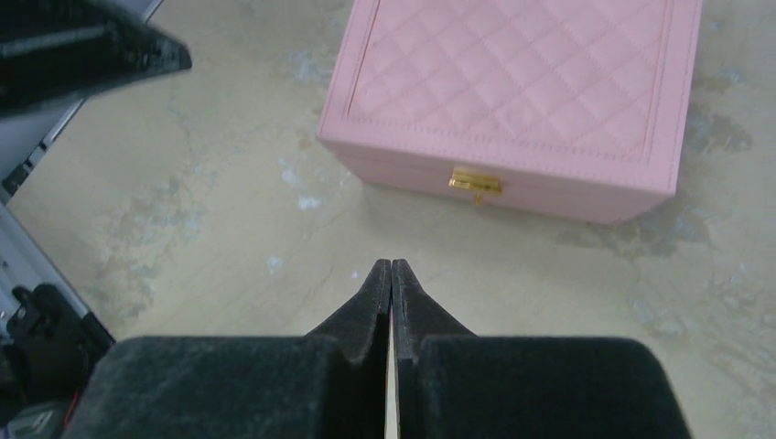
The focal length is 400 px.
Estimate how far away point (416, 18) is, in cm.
28.3
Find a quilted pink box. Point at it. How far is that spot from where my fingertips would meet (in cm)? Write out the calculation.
Where the fingertips would meet: at (391, 266), depth ≈ 15.0 cm
Quilted pink box: at (508, 101), depth ≈ 25.9 cm
Forward = object depth - fingertip depth = 25.9 - 15.0 = 10.9 cm
Right of the fingertips ≈ 7.5 cm
Down from the fingertips ≈ -9.7 cm
Total distance = sqrt(forward^2 + right^2 + down^2) = sqrt(10.9^2 + 7.5^2 + (-9.7)^2) = 16.4 cm
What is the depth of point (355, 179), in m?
0.39
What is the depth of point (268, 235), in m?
0.40
